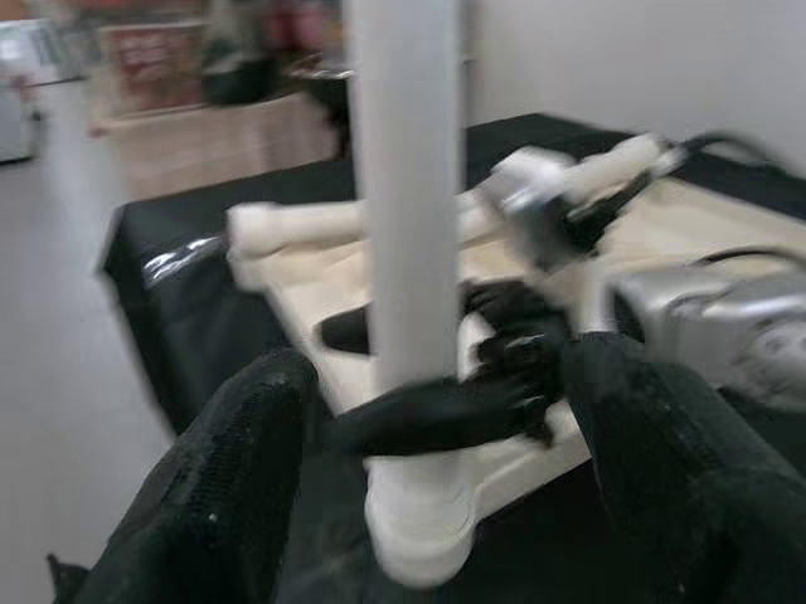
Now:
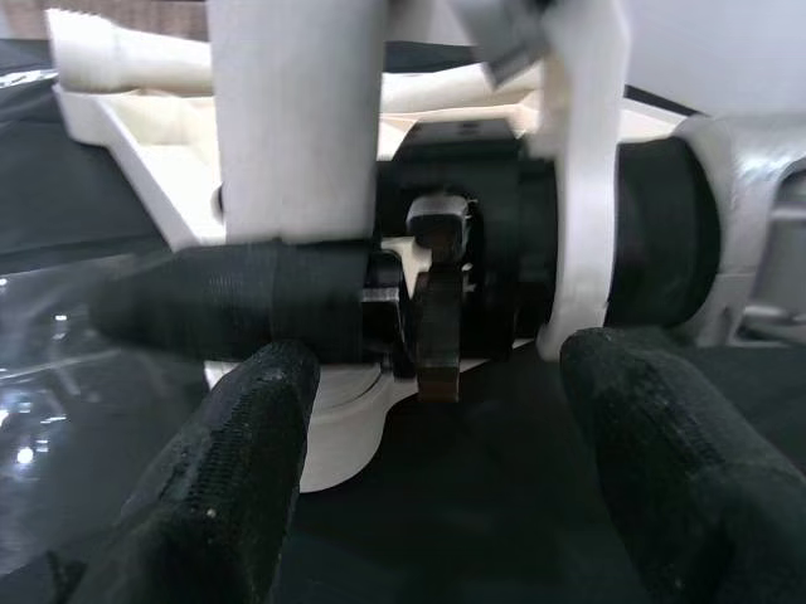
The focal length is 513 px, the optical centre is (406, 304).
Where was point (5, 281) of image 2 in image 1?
hidden
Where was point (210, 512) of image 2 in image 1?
on the gripper
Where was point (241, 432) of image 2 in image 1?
on the gripper
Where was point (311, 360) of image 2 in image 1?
on the gripper
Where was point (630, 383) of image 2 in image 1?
on the gripper
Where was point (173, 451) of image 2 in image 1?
on the gripper
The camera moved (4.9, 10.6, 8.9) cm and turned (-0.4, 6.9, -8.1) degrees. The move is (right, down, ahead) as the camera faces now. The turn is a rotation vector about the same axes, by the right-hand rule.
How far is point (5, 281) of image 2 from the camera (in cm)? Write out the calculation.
Match in image 1: hidden, so can't triangulate
Depth by eye ≈ 25.2 cm
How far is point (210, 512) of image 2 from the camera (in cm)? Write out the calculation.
Match in image 1: it moves with the camera, so can't triangulate
Depth by eye ≈ 5.9 cm
